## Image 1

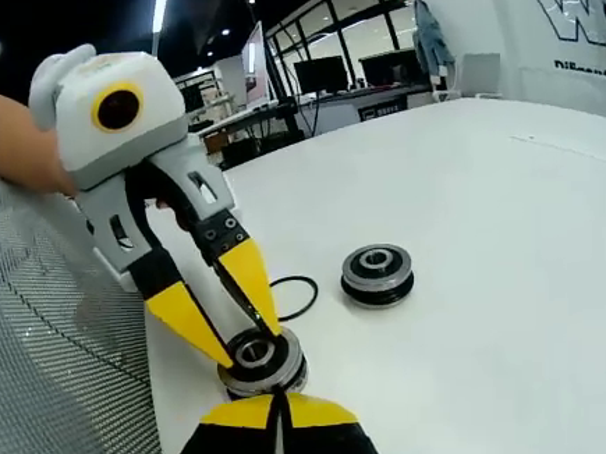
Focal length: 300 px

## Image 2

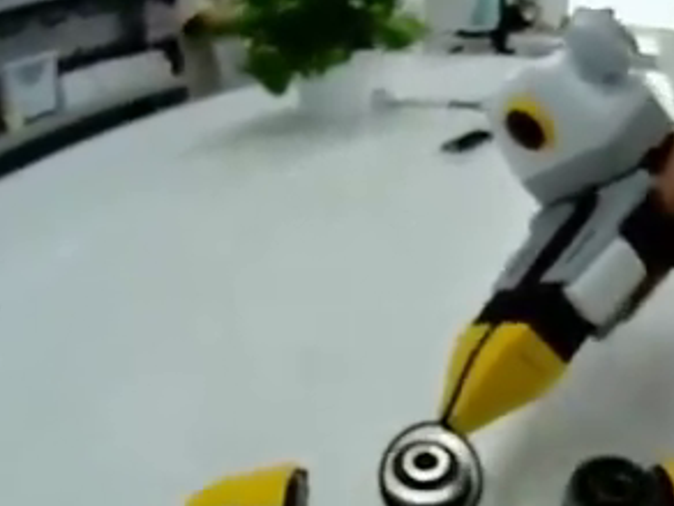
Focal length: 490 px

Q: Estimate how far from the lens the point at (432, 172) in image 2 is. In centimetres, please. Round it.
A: 59 centimeters
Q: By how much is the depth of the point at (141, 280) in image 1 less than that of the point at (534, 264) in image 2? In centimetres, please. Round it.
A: 10 centimeters
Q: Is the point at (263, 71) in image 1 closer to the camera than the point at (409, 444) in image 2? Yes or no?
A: no
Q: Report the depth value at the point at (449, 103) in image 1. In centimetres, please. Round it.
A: 87 centimeters
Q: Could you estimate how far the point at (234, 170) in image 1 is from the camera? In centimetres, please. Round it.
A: 62 centimeters
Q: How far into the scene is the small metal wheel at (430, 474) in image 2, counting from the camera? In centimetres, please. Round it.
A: 20 centimeters
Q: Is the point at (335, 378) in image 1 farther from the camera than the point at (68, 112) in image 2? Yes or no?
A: no
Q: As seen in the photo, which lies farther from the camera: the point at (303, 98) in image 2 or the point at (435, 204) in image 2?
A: the point at (303, 98) in image 2
